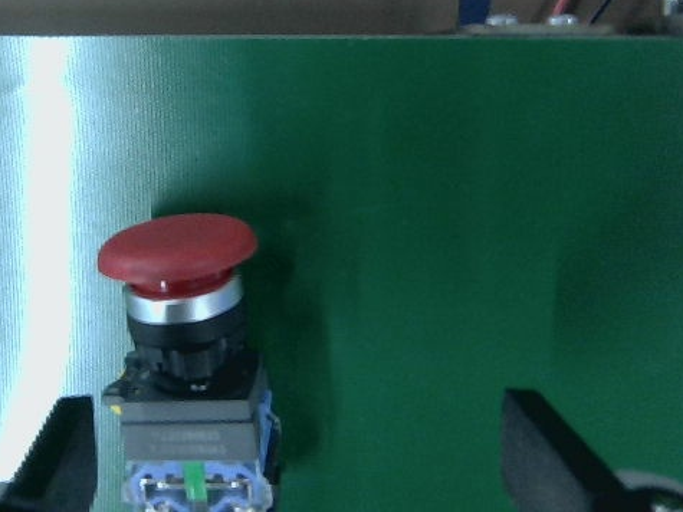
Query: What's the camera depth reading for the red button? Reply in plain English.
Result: The red button sits about 15.3 cm away.
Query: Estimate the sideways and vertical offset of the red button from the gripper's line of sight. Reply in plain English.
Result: 2.7 cm to the left and 3.8 cm up, then it's aligned.
